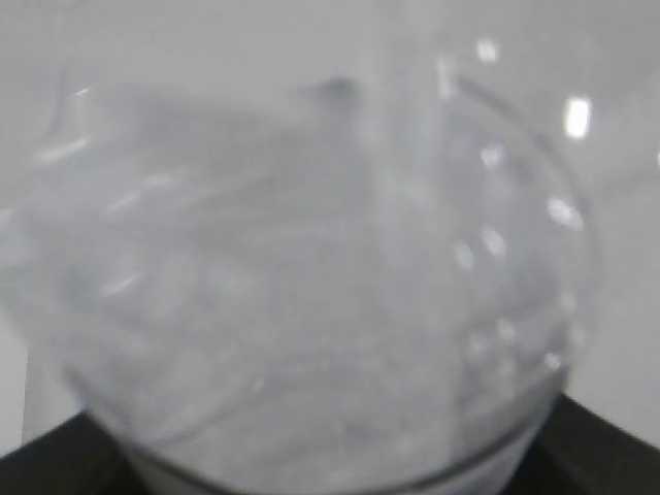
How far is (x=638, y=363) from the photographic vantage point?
279 millimetres

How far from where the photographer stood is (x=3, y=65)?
1.318ft

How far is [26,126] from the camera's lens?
1.339ft

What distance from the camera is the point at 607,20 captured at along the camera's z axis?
320 mm

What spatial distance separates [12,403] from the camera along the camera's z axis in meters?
0.38

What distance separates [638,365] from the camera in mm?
279

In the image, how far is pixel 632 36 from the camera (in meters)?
0.32

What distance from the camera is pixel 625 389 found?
27.9cm

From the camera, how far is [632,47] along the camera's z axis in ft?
1.03
